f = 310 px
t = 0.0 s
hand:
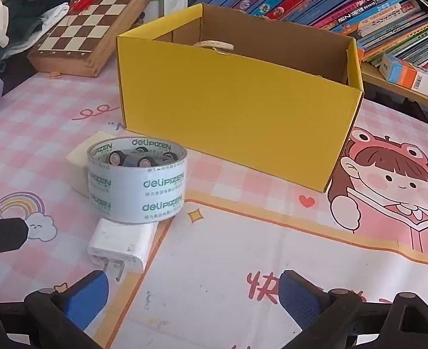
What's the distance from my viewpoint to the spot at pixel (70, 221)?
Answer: roughly 25.5 centimeters
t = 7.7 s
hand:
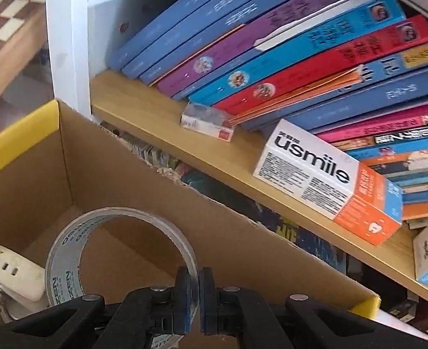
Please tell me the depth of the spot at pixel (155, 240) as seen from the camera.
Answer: roughly 23.0 centimeters
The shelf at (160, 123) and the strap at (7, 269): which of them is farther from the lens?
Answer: the shelf
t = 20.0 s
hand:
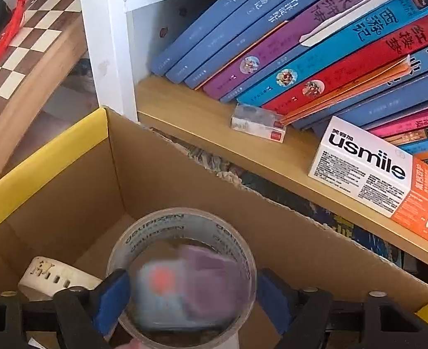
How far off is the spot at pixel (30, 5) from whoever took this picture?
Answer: roughly 32.7 centimeters
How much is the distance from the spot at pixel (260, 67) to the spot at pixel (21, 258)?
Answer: roughly 27.0 centimeters
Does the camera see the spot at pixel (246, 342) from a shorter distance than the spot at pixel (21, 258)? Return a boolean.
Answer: false
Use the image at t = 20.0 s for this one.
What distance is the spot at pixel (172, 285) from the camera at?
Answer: roughly 12.1 centimeters
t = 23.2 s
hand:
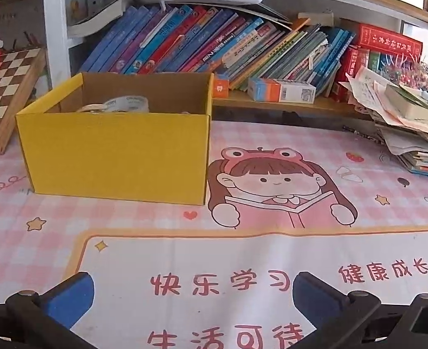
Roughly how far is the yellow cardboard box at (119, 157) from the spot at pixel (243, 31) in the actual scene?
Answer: roughly 44.2 centimeters
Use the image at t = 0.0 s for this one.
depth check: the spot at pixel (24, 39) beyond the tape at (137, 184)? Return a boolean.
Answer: true
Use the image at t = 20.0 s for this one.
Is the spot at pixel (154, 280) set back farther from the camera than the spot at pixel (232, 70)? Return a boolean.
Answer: false
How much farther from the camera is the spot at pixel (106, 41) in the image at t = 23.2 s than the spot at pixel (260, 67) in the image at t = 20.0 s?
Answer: 32.8 centimeters
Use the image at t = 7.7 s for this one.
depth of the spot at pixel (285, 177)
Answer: roughly 27.4 centimeters
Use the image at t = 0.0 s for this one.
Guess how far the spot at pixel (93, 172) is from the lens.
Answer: roughly 22.1 centimeters
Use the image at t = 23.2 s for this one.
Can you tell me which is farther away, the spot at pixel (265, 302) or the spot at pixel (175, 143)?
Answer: the spot at pixel (175, 143)
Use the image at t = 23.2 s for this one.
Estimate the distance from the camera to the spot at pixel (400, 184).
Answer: roughly 48.3 centimeters
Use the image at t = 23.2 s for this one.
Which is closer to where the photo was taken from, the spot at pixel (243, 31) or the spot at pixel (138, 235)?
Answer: the spot at pixel (138, 235)
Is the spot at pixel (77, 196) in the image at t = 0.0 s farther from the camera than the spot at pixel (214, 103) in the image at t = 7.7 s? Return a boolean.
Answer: false
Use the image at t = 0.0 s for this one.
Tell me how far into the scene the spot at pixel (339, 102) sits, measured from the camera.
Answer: roughly 24.4 centimeters
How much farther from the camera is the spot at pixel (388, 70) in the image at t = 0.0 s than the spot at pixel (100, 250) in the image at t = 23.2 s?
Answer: 18.2 centimeters
